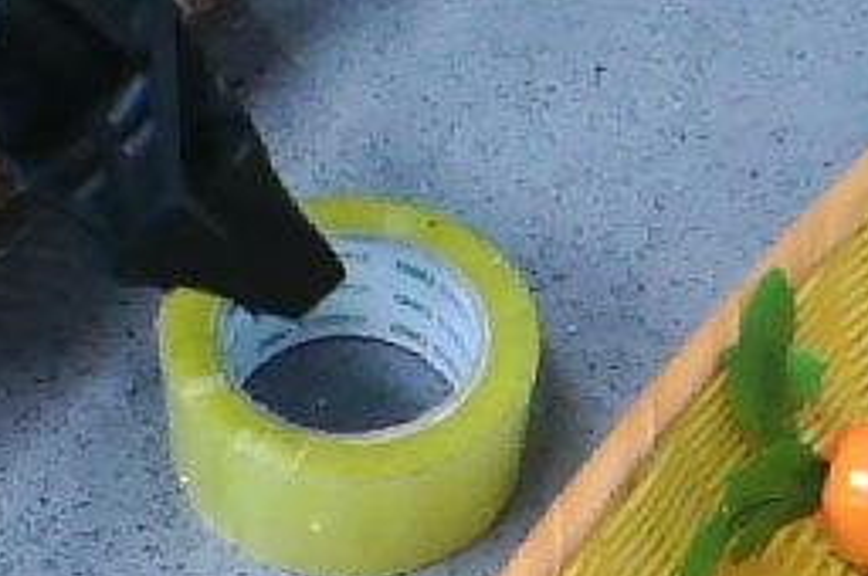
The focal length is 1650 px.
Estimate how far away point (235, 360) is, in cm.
50.7
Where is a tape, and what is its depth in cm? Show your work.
Pixel: (381, 503)
Opposite edges: (167, 387), (534, 387)
Size in pixels = 534 − 167 = 367 px
Physical size ≈ 10.4 cm
Depth = focal length × physical size ÷ size in pixels = 1650 × 10.4 ÷ 367 = 46.8 cm
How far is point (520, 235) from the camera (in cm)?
57.4
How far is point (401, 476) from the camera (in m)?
0.45
